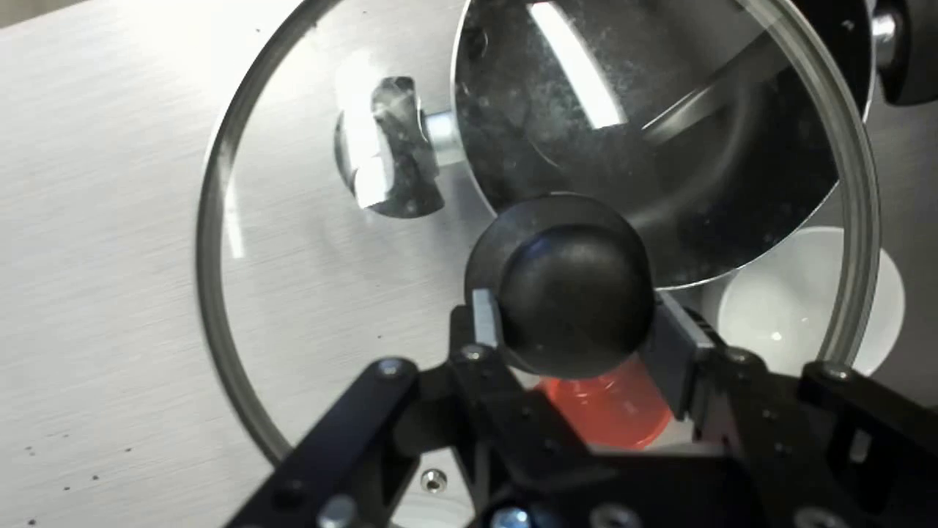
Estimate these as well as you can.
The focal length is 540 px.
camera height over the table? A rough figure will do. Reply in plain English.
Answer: The camera is at 43 cm.
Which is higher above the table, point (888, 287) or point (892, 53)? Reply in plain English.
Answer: It's point (892, 53).
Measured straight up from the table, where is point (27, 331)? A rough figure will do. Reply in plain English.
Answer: Its height is 0 cm.
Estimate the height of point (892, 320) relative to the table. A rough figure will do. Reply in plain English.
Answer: It's 5 cm up.
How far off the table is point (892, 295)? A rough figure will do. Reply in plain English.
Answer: Its height is 5 cm.
